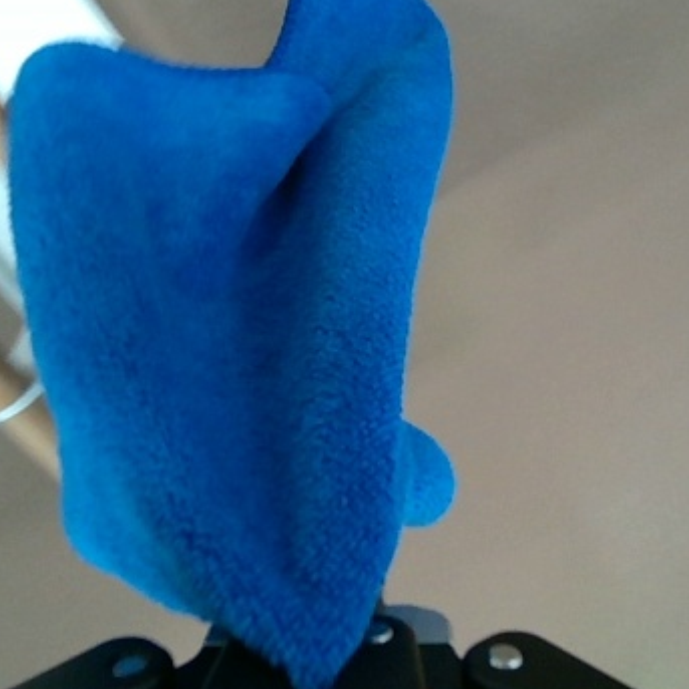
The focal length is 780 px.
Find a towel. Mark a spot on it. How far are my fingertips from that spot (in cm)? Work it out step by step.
Where the fingertips would meet: at (343, 572), depth: about 16.4 cm
Towel: at (227, 308), depth: about 15.0 cm
Ahead = object depth - fingertip depth = 15.0 - 16.4 = -1.4 cm
Right of the fingertips: about -2.1 cm
Down from the fingertips: about -5.6 cm
Straight-line distance = sqrt(ahead^2 + right^2 + down^2) = sqrt((-1.4)^2 + (-2.1)^2 + (-5.6)^2) = 6.1 cm
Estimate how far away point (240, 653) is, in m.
0.112
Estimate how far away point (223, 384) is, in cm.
13.6
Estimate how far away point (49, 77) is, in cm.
15.1
